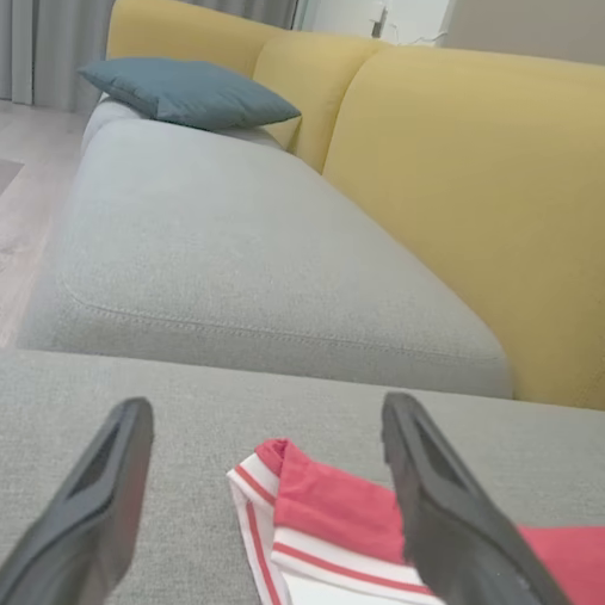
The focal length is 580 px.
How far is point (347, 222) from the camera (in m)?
0.982
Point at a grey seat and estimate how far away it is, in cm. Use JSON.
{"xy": [228, 253], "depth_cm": 67.4}
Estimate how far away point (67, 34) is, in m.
3.155
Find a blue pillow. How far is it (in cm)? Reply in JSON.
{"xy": [186, 90], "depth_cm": 153.8}
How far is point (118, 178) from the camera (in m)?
0.893
